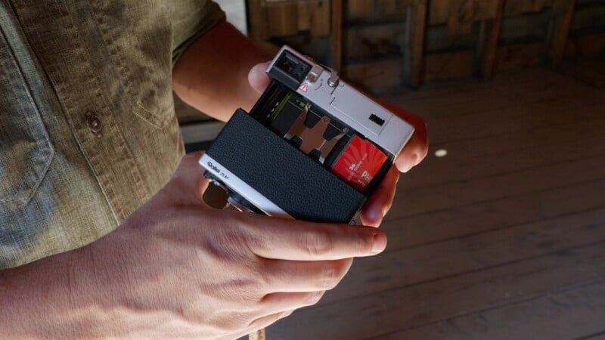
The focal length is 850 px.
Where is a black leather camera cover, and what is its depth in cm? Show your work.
Pixel: (283, 172)
Opposite edges: (220, 133), (353, 216)
Span in pixels = sqrt((353 - 220)^2 + (216 - 133)^2) = 157 px
True span: about 9.0 cm
Distance from the camera = focal length * true span / span in pixels = 850 * 9.0 / 157 = 48.7 cm
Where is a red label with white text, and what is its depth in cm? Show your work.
Pixel: (359, 162)
Opposite edges: (345, 180), (375, 145)
Span in pixels = sqrt((375 - 345)^2 + (180 - 145)^2) = 46 px
True span: about 2.7 cm
Distance from the camera = focal length * true span / span in pixels = 850 * 2.7 / 46 = 49.9 cm
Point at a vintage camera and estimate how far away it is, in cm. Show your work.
Pixel: (305, 146)
Opposite edges: (206, 168), (410, 125)
Span in pixels = sqrt((410 - 206)^2 + (168 - 125)^2) = 208 px
True span: about 12.2 cm
Distance from the camera = focal length * true span / span in pixels = 850 * 12.2 / 208 = 49.9 cm
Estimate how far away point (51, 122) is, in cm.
51.5
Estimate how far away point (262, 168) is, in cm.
48.9
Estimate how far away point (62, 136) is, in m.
0.520
